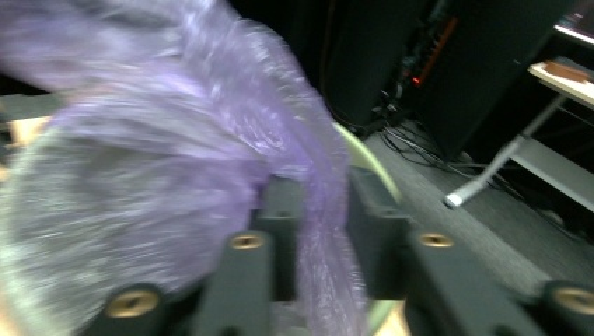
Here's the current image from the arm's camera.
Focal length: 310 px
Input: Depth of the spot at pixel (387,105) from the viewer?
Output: 6.0 feet.
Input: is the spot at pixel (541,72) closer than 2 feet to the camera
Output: No.
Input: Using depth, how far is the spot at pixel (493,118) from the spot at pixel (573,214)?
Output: 2.3 feet.
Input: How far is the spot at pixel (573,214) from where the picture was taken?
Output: 5.6 feet.
